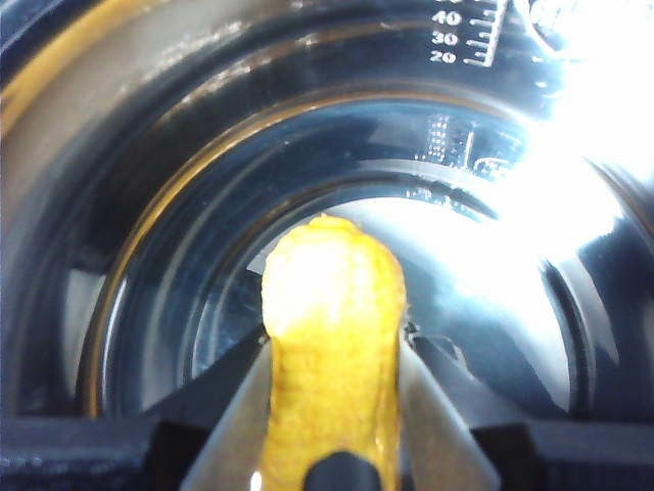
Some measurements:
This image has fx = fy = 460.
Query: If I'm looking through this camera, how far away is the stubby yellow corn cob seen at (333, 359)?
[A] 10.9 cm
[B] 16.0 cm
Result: [A]
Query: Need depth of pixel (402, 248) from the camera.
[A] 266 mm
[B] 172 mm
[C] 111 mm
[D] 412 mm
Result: [B]
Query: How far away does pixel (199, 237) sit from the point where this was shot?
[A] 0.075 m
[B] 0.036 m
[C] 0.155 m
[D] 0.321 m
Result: [C]
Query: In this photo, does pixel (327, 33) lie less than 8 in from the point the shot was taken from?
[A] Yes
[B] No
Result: [A]
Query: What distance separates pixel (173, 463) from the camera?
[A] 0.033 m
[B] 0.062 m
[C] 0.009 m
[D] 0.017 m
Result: [B]
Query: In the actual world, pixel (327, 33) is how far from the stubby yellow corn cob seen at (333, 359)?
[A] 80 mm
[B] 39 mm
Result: [A]
